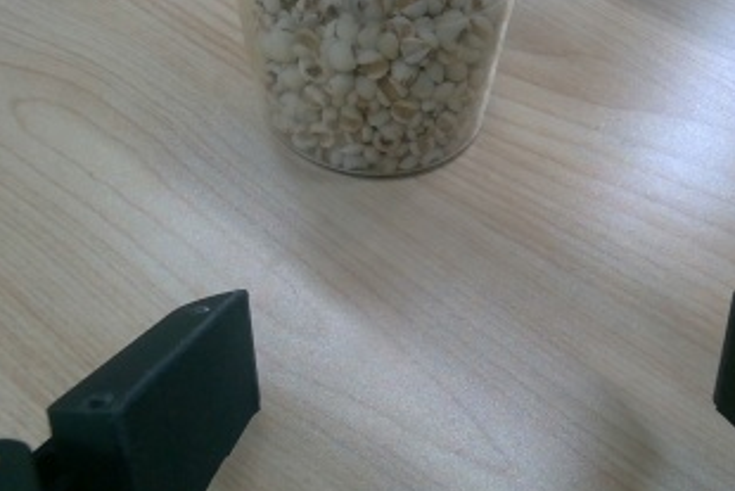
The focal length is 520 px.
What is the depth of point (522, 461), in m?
0.107
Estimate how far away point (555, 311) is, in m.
0.126
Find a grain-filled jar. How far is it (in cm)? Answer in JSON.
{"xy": [373, 74], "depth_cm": 11.3}
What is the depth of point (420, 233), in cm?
13.3
